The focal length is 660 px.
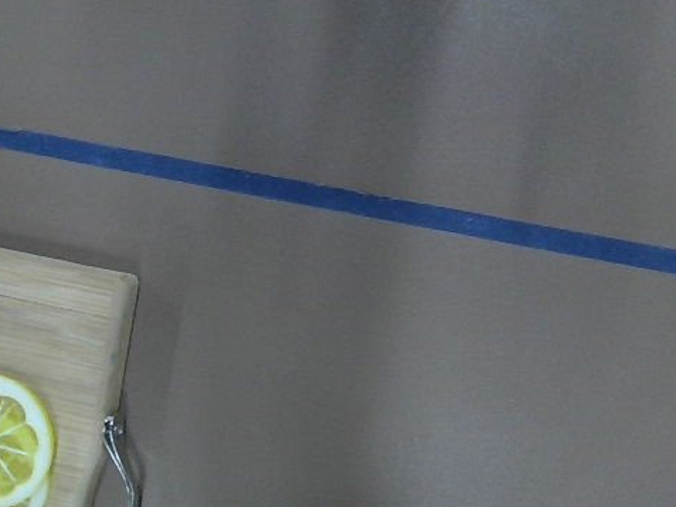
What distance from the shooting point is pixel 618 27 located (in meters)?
0.273

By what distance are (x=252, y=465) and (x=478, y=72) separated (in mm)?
198

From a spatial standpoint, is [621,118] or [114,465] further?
[114,465]

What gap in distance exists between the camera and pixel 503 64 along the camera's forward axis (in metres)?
0.277

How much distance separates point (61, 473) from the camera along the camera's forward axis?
0.924 feet

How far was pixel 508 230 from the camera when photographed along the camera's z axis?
28.0 cm

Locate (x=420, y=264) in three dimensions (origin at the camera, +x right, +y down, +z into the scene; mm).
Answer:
(35, 5, 284)

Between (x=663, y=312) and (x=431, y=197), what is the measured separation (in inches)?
4.26

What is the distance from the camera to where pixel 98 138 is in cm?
29.2

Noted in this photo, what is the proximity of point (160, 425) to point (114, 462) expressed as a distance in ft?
0.083

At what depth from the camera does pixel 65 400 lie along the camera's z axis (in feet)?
0.919

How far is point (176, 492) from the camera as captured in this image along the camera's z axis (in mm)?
296

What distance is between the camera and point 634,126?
0.901 feet

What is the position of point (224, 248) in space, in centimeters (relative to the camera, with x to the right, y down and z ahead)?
(-5.0, -0.2, 29.0)

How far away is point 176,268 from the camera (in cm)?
29.2

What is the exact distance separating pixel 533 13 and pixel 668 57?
0.057m

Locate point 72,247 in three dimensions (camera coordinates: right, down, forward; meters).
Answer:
(-0.120, -0.003, 0.295)

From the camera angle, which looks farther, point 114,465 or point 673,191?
point 114,465

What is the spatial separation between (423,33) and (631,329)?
6.01 inches

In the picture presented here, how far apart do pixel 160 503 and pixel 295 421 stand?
7.4cm
